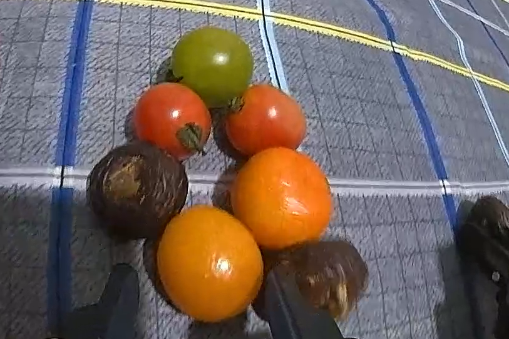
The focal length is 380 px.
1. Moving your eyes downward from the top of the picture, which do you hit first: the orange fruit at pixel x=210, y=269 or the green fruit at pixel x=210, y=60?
the green fruit
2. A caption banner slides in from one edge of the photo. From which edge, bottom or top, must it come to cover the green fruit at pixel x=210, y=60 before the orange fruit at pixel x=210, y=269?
top
